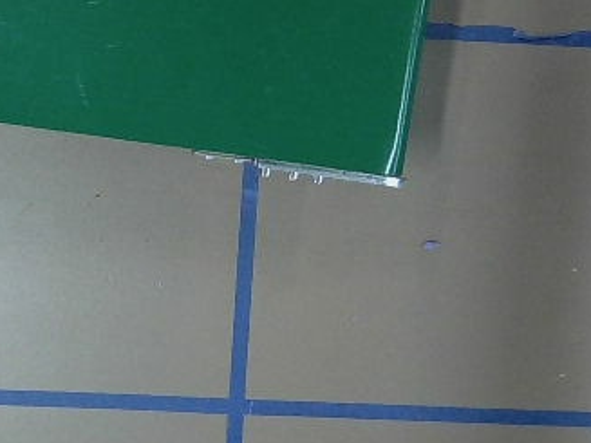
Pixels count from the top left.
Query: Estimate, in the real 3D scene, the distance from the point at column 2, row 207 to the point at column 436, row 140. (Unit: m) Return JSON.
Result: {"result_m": 0.269}
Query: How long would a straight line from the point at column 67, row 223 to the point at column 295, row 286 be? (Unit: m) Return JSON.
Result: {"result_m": 0.146}
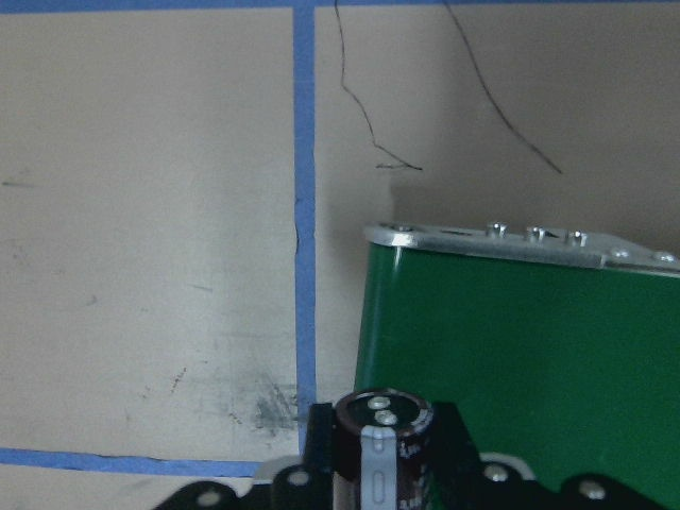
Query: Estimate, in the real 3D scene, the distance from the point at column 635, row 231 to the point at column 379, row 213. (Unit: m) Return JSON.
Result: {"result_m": 0.123}
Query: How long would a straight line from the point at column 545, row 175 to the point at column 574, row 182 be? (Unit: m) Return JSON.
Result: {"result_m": 0.014}
